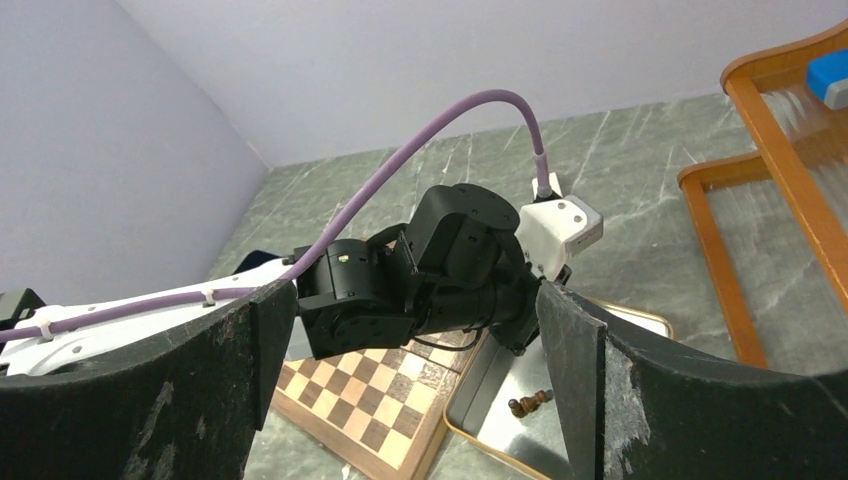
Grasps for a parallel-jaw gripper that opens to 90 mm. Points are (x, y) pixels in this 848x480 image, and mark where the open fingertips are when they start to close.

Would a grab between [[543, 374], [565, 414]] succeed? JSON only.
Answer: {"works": false, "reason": "misses"}

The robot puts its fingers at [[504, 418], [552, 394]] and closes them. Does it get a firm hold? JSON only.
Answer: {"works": true}

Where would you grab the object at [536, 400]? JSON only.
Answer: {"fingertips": [[521, 392], [535, 422]]}

